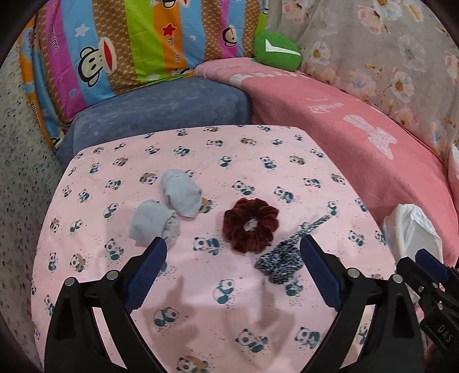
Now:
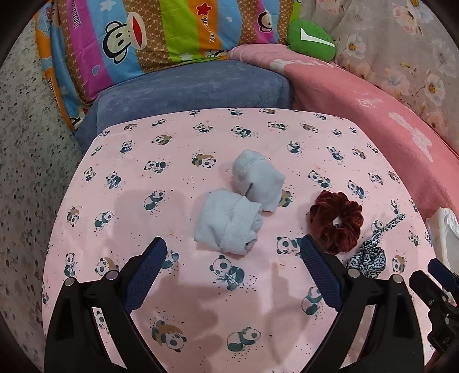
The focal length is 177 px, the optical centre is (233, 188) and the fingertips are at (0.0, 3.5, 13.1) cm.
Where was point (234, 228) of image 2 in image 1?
[152, 228]
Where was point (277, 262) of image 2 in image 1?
[192, 257]
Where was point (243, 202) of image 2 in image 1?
[160, 210]
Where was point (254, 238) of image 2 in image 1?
[168, 236]
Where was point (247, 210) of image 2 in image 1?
[162, 215]
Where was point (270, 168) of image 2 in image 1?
[186, 183]
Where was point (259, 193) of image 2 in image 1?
[176, 202]
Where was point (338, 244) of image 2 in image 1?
[243, 243]
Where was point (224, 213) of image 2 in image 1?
[146, 218]
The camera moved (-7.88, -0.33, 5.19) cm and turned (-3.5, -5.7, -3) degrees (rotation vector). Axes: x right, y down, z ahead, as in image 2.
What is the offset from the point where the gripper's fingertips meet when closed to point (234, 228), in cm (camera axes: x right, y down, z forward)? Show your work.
In image 1: (152, 228)
Lens distortion: too large to triangulate
Estimated depth ≈ 14.9 cm
Right of the camera = (x - centre x) · depth / focal length = (234 - 233) · 14.9 / 177 = 0.1 cm
Down from the camera = (y - centre y) · depth / focal length = (228 - 188) · 14.9 / 177 = 3.4 cm
From the fingertips = (right, down, depth) - fingertips = (0.1, 3.4, 14.9) - (0.0, 3.5, 13.1) = (0.1, -0.1, 1.8) cm
Between the fingers? no
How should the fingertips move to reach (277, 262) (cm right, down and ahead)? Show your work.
In image 1: (192, 257)
Lens distortion: too large to triangulate
Estimated depth ≈ 16.4 cm
Right of the camera ≈ 4.4 cm
Down from the camera ≈ 7.6 cm
From the fingertips = (right, down, depth) - fingertips = (4.4, 7.6, 16.4) - (0.0, 3.5, 13.1) = (4.4, 4.1, 3.3) cm
Between the fingers? no
